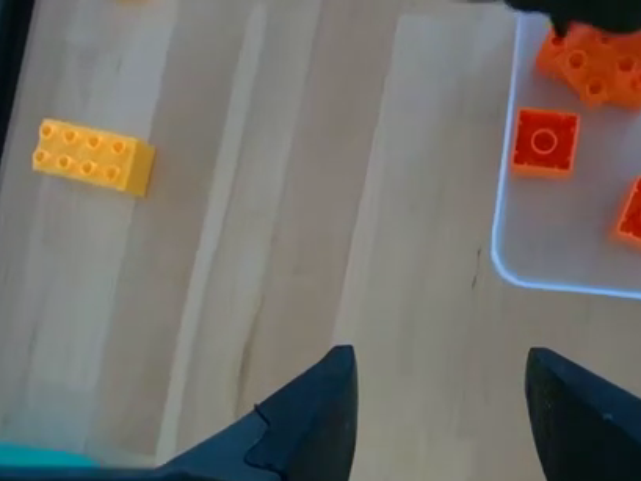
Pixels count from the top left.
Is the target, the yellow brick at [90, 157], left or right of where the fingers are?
Left.
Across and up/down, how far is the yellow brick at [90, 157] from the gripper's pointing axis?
Left 7.6 in, up 1.0 in.
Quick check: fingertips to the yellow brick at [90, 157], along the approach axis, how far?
8.4 in.
